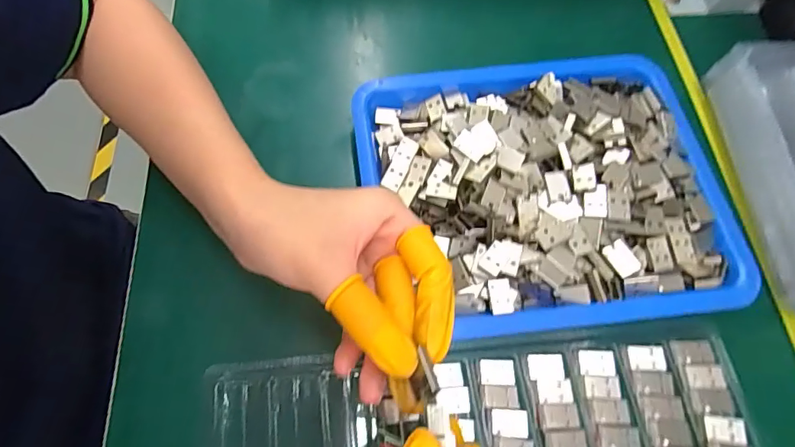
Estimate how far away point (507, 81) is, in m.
0.276
